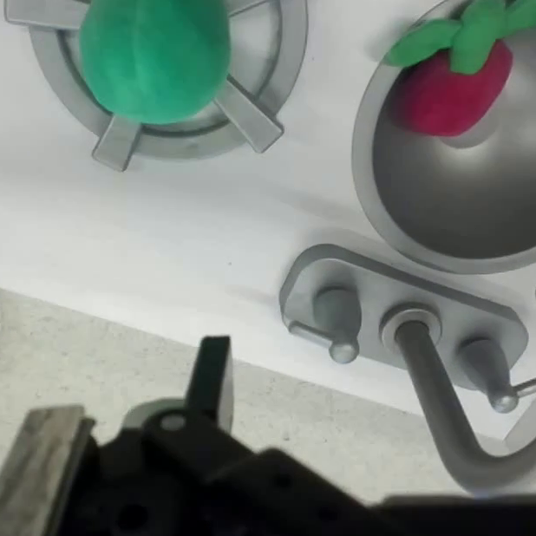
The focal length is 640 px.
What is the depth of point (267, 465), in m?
0.095
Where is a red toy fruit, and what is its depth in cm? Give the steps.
Pixel: (446, 99)
Edge pixels: (397, 102), (505, 83)
Apparent size = √((505 − 397)² + (102 − 83)²) = 110 px
Actual size ≈ 5.9 cm
Depth = focal length × actual size ÷ apparent size = 640 × 5.9 ÷ 110 = 34.3 cm
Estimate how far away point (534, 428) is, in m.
0.407
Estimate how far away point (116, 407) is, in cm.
100.1
